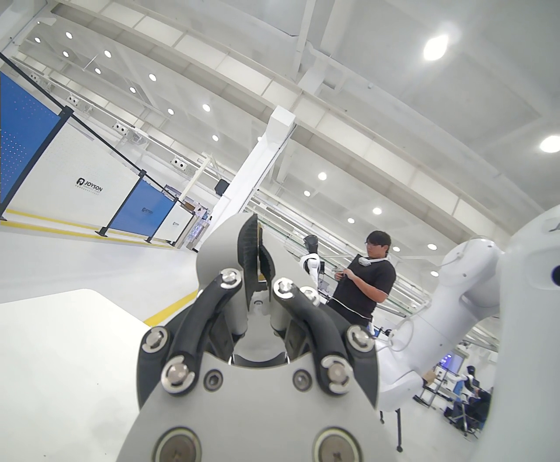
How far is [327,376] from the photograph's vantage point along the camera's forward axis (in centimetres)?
6.9

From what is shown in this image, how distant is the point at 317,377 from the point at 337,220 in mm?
7622

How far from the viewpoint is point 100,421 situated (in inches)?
11.17

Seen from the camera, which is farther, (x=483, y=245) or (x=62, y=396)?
(x=483, y=245)

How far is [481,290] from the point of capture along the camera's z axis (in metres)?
0.441

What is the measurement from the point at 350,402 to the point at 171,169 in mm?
8109

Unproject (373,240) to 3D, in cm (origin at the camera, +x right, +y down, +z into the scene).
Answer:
(94.3, 5.9, 179.7)

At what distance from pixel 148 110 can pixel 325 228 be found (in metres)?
7.470

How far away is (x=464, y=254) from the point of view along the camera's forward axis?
1.569ft

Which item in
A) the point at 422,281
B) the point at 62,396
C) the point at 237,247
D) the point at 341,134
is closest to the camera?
the point at 237,247

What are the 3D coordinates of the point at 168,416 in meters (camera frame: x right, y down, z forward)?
(-0.030, 0.057, 0.061)

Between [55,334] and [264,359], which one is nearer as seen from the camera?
[264,359]

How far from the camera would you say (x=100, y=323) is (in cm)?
46.5

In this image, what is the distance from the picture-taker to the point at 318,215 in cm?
733.7

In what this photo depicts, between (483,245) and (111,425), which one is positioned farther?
(483,245)

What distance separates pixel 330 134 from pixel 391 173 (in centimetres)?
178.1

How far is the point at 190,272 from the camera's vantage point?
4301 mm

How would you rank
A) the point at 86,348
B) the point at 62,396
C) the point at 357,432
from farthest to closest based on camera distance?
1. the point at 86,348
2. the point at 62,396
3. the point at 357,432

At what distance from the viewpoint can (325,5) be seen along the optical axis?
3355 millimetres

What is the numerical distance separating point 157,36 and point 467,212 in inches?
357.44

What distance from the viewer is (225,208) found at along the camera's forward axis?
4.696 metres

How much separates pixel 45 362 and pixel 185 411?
0.436 m

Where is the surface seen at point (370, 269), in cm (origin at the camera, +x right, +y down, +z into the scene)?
(87.1, 29.8, 170.5)
